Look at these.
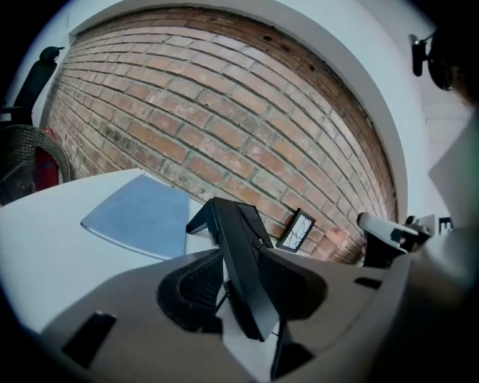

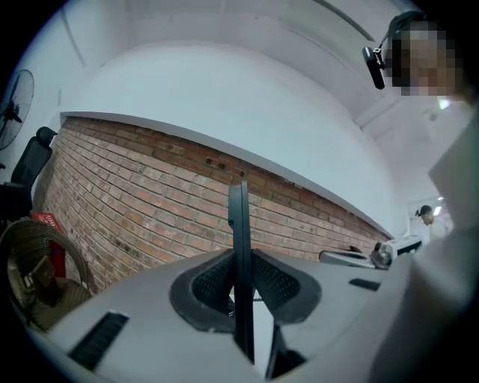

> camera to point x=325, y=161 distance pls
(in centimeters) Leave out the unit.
61.3
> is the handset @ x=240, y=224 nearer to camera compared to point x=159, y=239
yes
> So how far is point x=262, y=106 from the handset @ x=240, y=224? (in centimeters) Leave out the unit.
74.5
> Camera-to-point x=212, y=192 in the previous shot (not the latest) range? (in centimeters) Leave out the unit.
32.2
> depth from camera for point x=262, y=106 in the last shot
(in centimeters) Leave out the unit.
58.7
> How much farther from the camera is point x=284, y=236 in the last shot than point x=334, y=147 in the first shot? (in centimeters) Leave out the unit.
26.3
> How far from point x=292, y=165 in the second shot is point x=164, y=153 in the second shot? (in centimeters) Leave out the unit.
68.6
